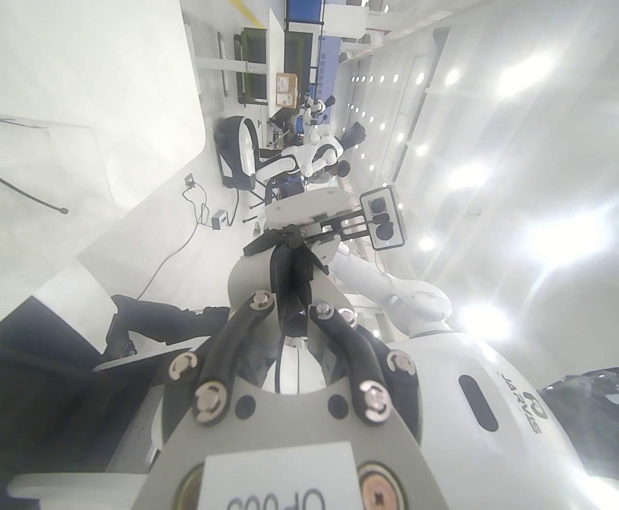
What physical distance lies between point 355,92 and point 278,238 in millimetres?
7368

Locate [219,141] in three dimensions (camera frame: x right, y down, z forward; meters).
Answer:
(-0.741, -1.065, 2.049)

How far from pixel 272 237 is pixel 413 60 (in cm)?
694.2

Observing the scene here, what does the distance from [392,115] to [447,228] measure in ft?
11.396

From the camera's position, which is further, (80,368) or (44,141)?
(80,368)

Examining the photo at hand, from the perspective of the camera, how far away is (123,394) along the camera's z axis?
525 mm

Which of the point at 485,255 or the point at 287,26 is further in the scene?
the point at 287,26

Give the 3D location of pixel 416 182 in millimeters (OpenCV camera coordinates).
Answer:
(2641, -1565, 4788)

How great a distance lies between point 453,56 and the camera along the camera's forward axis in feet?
12.972

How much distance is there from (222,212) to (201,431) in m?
2.392

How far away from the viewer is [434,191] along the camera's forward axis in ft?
14.380

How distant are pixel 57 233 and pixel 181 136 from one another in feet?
0.929

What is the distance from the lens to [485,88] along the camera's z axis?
3481 millimetres

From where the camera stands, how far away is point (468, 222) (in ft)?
12.560

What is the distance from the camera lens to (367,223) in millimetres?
244

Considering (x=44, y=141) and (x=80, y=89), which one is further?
(x=80, y=89)

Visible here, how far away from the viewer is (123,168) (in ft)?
0.946

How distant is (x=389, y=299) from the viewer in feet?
1.747

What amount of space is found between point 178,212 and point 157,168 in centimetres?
138.6

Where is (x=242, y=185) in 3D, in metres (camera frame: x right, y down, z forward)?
(-0.598, -0.733, 2.333)

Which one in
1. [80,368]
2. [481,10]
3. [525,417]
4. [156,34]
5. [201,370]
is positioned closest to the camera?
[201,370]

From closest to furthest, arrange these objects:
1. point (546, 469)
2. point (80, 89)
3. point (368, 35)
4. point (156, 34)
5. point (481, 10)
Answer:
point (80, 89), point (546, 469), point (156, 34), point (481, 10), point (368, 35)

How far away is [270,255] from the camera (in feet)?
0.389
